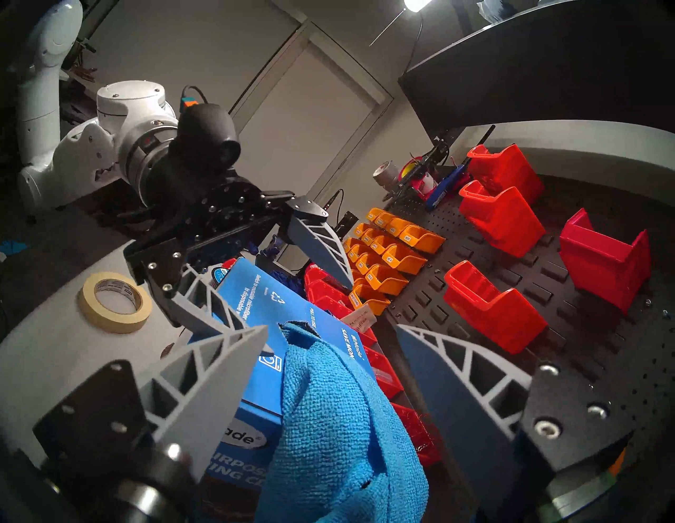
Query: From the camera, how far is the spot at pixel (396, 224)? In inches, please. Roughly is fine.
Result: 31 in
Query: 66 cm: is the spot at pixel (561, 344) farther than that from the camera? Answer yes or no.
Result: no
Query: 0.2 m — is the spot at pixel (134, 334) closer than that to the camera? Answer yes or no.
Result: no
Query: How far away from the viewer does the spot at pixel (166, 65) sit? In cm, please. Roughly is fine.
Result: 188 cm
